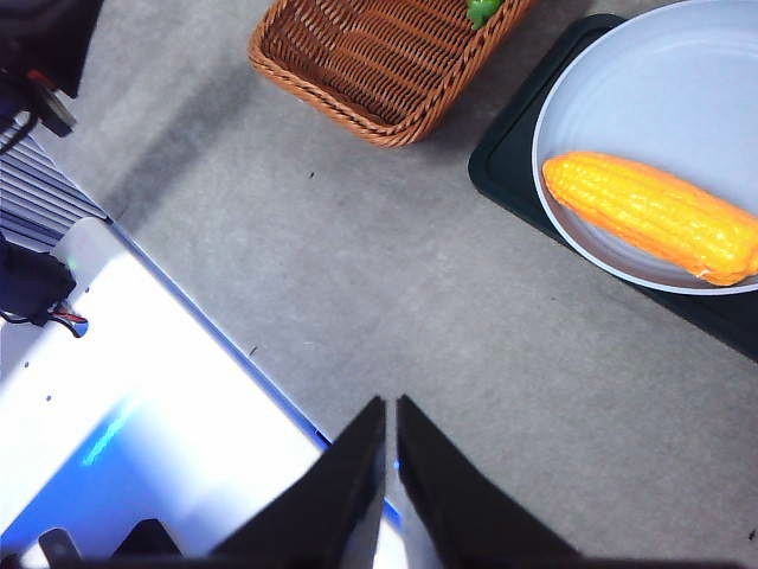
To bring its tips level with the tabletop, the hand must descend 24cm.
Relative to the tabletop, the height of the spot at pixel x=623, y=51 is 2cm.
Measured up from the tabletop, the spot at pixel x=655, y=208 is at 5cm.
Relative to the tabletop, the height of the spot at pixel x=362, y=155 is 0cm.
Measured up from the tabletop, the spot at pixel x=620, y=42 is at 3cm.
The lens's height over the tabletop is 36cm.
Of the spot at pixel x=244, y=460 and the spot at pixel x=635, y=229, the spot at pixel x=244, y=460 is lower.
